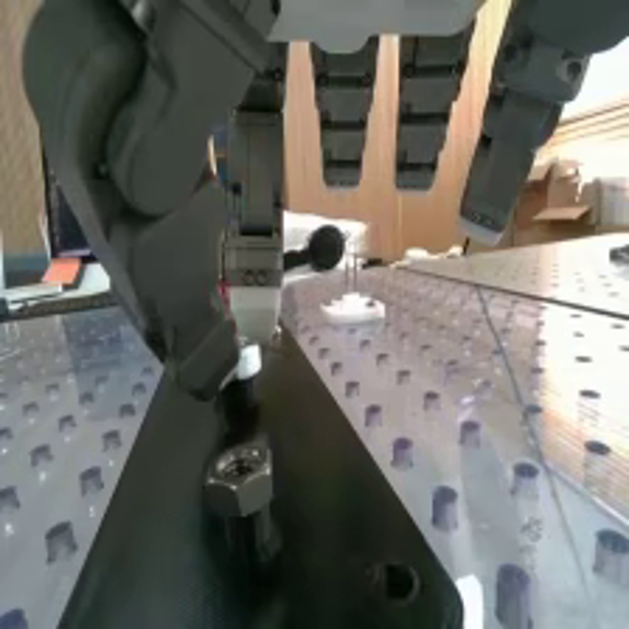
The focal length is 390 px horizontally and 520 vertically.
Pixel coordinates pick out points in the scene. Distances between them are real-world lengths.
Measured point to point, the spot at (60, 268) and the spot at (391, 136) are 2346 millimeters apart.
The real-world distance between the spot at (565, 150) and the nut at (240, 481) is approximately 3513 millimeters.
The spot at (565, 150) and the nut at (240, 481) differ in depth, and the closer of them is the nut at (240, 481).
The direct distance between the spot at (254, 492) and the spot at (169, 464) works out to 49 millimeters.
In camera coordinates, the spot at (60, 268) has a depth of 1003 millimeters.
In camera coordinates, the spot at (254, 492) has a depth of 75 millimeters.
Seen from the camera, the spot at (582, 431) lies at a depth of 120 millimeters.
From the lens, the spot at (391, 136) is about 2806 millimeters away.
